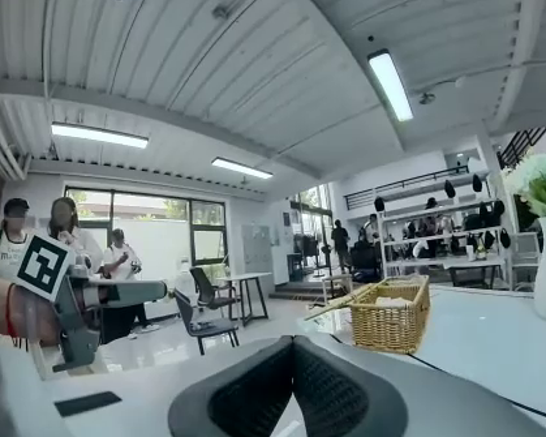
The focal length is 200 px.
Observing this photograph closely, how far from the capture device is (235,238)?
486.0 centimetres

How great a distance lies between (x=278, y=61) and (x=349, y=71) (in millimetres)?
801

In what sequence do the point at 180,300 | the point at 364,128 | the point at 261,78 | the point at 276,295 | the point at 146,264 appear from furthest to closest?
the point at 276,295 → the point at 146,264 → the point at 364,128 → the point at 261,78 → the point at 180,300

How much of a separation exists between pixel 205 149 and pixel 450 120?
4265 millimetres

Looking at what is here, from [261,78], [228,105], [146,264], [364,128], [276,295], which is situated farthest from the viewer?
[276,295]

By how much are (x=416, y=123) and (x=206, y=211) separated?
15.806 ft

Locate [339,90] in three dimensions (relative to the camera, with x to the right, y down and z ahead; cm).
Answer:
(79.1, -162.3, 218.3)

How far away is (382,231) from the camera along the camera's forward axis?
118.19 inches

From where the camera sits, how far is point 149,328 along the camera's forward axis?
2.98 meters

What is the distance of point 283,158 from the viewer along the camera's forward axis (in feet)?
12.47

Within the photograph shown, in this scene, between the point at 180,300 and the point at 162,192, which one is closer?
the point at 180,300

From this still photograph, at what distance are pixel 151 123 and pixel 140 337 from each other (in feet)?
10.42

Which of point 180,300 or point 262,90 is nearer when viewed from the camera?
point 180,300

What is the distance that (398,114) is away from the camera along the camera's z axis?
6.638 feet

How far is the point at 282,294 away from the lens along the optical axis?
4.72m

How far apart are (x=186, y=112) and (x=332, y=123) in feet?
6.91

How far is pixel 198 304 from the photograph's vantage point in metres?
2.67

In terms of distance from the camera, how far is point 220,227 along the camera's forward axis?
505.1 cm

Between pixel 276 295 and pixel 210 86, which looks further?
pixel 276 295

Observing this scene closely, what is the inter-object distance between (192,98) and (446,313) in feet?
9.48

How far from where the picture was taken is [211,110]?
2449 millimetres

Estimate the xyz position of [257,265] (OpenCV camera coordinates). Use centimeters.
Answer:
(-39.8, 115.8, 476.8)

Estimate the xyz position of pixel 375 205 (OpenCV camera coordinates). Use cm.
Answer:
(175.8, -25.3, 310.5)
